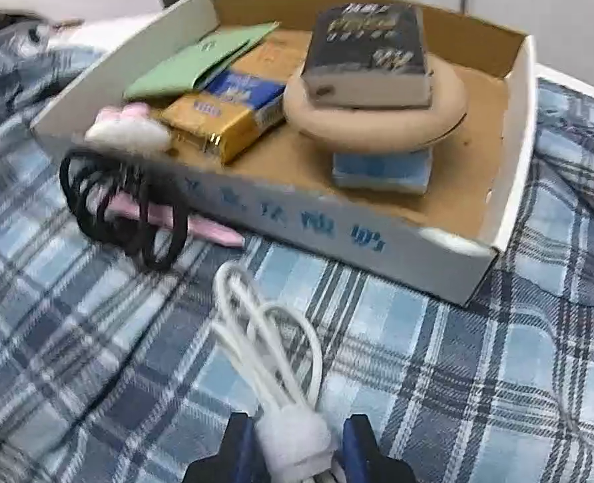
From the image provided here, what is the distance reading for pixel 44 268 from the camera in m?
0.184

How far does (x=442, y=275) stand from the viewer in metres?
0.138

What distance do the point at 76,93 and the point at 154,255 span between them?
5.17 inches

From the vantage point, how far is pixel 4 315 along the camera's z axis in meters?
0.169

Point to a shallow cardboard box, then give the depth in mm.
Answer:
(515, 167), 140 mm

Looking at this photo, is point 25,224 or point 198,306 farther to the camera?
point 25,224

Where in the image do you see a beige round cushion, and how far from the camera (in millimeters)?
(375, 125), 157 millimeters

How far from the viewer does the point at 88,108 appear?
228mm

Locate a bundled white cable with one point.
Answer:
(296,441)

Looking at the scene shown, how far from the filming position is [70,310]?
0.544 feet

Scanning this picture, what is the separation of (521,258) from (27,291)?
23.8 centimetres

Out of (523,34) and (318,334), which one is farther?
(523,34)

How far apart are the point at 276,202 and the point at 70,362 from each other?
0.340 ft

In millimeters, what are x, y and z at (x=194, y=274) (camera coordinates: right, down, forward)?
(-44, 13, 170)

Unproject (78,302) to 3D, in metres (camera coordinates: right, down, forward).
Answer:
(-0.100, 0.024, 0.168)

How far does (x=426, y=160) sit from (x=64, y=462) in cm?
19.3

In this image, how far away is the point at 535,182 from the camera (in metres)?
0.186

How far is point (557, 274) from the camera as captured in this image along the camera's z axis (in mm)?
156

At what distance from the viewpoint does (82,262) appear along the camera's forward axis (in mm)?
182

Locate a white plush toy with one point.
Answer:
(126, 128)

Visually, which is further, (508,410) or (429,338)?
(429,338)
